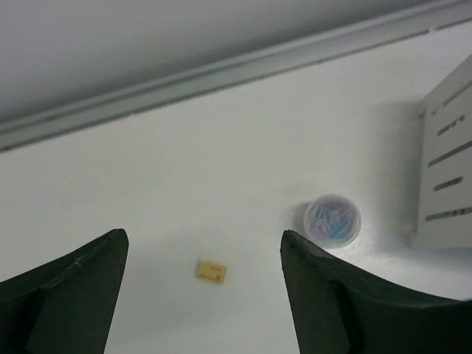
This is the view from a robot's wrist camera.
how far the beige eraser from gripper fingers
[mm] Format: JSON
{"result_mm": 255}

